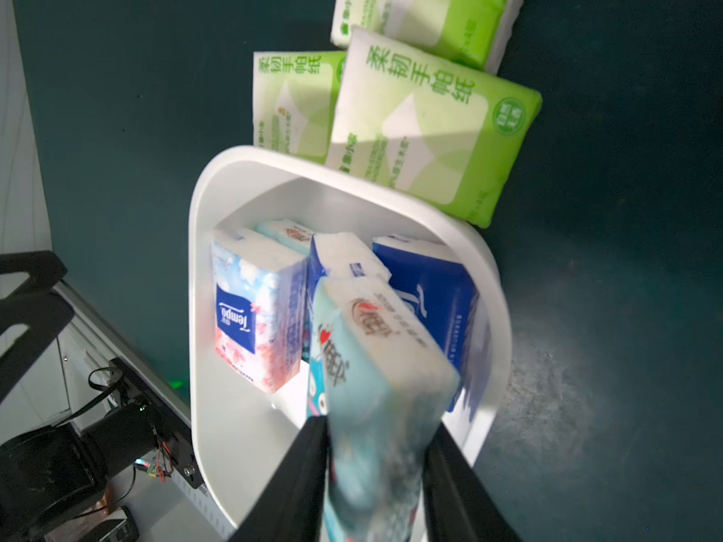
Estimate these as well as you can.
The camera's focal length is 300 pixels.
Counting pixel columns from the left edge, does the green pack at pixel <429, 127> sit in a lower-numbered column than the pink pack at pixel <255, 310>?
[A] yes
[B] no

B

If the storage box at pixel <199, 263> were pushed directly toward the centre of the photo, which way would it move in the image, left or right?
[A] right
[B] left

A

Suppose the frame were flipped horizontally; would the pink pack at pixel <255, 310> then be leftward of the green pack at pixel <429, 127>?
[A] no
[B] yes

A

